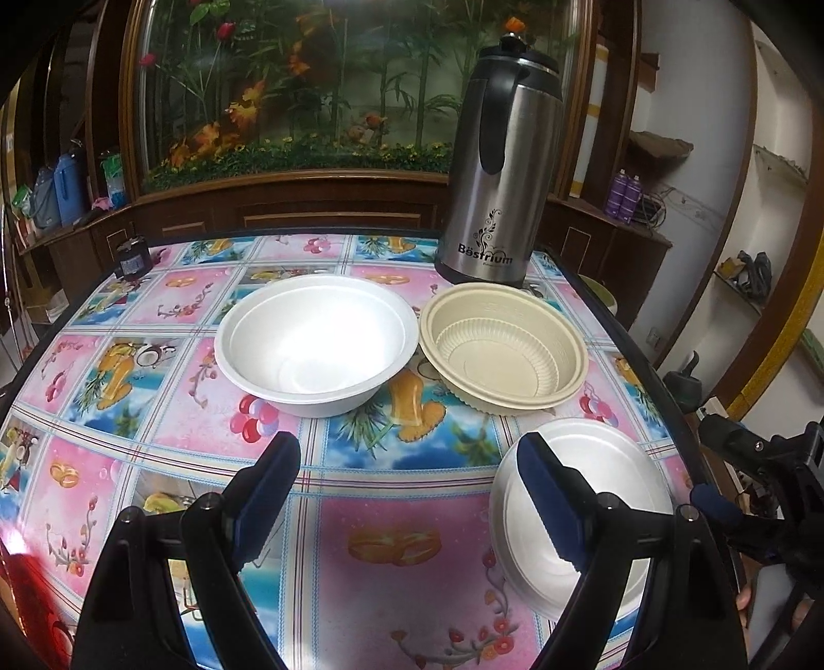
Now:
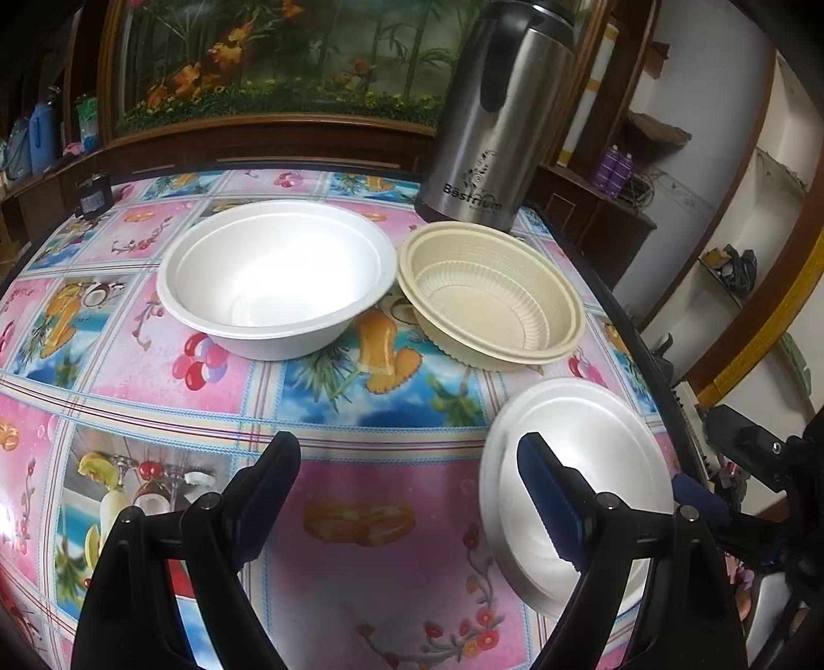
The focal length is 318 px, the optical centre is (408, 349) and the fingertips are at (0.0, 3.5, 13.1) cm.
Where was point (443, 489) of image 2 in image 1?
[465, 518]
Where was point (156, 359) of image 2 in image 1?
[214, 416]
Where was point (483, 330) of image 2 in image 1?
[498, 383]
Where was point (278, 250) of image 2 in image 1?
[315, 320]
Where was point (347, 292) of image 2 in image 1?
[378, 358]
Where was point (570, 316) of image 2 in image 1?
[576, 360]
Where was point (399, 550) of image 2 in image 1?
[428, 568]
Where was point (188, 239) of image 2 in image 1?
[236, 313]
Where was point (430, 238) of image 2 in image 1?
[448, 301]
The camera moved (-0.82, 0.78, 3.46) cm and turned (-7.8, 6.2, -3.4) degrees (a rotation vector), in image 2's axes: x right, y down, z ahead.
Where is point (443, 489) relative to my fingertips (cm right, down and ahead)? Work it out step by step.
In image 1: (465, 518)
Lens distortion: too large to triangulate
Depth by eye ≈ 15.0 cm
Right of the camera ≈ 1.8 cm
Down from the camera ≈ 7.1 cm
Offset = (right, down, depth) − fingertips = (1.8, 7.1, 15.0) − (0.0, 3.5, 13.1) = (1.8, 3.6, 1.9) cm
Between the fingers? no
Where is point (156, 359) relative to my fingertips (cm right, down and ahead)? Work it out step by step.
In image 1: (214, 416)
Lens distortion: too large to triangulate
Depth by eye ≈ 15.5 cm
Right of the camera ≈ -16.0 cm
Down from the camera ≈ 0.7 cm
Offset = (right, down, depth) − fingertips = (-16.0, 0.7, 15.5) − (0.0, 3.5, 13.1) = (-16.0, -2.8, 2.4) cm
Between the fingers? no
